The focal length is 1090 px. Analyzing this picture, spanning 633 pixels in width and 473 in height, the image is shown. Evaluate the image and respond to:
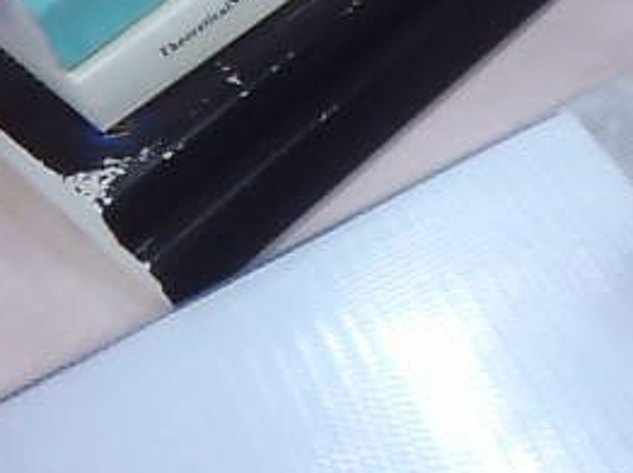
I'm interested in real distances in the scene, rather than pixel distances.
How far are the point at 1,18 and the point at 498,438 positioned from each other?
0.20 metres

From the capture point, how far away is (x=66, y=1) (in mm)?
322

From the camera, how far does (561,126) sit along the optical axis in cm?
35.7

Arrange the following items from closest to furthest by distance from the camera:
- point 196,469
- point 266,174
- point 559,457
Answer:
point 559,457, point 196,469, point 266,174

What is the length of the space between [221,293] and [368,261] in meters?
0.05

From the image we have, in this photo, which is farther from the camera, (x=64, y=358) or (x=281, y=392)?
(x=64, y=358)

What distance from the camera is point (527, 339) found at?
311 mm

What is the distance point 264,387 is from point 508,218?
8.9 cm

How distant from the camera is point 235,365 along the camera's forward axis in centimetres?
33.7

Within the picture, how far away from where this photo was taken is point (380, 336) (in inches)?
12.87

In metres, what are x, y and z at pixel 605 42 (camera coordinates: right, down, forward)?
(0.102, -0.069, 0.376)

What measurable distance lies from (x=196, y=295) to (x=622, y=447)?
141mm

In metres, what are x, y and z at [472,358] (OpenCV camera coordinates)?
(0.044, 0.035, 0.313)

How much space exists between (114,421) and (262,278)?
59 mm

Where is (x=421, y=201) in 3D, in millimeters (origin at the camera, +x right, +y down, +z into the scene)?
(34, -11, 354)

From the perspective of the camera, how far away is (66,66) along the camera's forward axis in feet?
1.09

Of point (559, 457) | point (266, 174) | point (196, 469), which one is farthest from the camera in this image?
point (266, 174)

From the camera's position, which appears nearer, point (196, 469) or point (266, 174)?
point (196, 469)

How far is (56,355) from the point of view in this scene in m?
0.36

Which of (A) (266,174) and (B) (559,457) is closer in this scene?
(B) (559,457)

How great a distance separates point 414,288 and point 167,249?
7.5 cm

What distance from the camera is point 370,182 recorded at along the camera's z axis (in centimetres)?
36.7

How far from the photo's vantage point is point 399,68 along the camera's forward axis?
1.205ft
